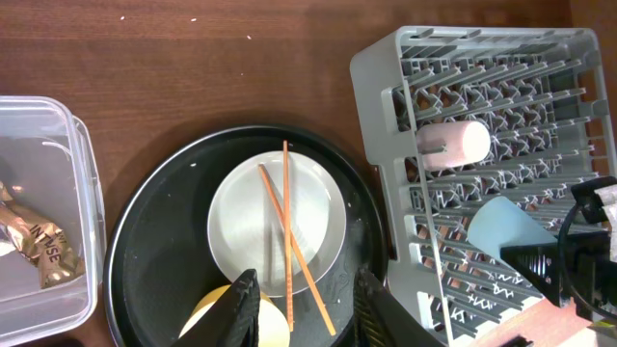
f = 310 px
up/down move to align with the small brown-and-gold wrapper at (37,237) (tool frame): Down by 4.5 inches.
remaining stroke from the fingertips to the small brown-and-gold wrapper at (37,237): 6.7 inches.
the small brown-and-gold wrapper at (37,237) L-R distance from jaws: Left by 10.3 inches.
